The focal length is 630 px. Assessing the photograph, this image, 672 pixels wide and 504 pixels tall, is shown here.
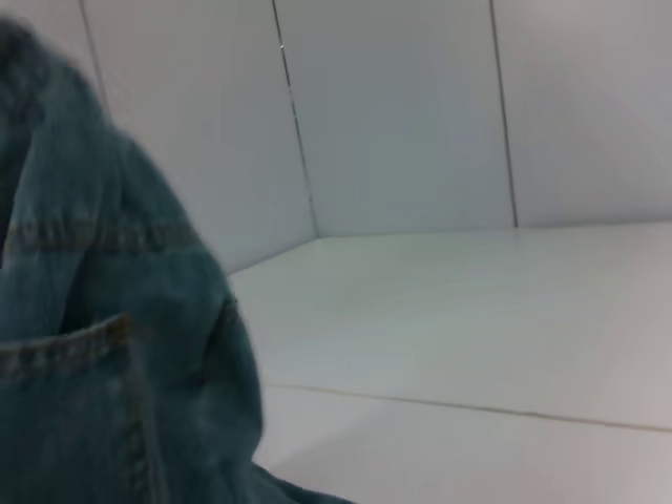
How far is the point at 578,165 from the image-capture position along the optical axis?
84.4 centimetres

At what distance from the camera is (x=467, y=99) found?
89.5cm

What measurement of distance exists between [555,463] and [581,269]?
0.423m

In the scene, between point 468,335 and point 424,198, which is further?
point 424,198

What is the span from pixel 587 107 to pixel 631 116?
5.3 cm

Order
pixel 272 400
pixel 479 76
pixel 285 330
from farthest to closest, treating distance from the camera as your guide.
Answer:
1. pixel 479 76
2. pixel 285 330
3. pixel 272 400

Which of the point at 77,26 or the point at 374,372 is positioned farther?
the point at 77,26

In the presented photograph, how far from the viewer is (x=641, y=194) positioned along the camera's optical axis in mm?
822

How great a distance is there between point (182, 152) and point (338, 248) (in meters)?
0.319

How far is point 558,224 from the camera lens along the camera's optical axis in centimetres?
91.3

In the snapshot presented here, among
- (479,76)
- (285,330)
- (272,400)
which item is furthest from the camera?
(479,76)

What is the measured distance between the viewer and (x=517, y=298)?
65.5 cm

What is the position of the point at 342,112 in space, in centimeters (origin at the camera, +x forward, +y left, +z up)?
(100.8, 0.0, 22.3)

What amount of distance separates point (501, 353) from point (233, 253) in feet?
1.809

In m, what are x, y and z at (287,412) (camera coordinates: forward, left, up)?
(0.474, 0.042, -0.118)

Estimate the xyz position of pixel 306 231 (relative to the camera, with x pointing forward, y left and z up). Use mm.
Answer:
(1118, 65, 39)

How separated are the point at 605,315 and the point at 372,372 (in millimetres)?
218

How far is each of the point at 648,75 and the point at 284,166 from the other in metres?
0.551

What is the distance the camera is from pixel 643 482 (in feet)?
1.043

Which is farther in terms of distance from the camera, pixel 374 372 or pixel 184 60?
pixel 184 60

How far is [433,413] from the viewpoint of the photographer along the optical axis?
0.431 m

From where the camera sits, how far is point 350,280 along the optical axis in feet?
2.771

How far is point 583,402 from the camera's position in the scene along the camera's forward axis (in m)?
0.414
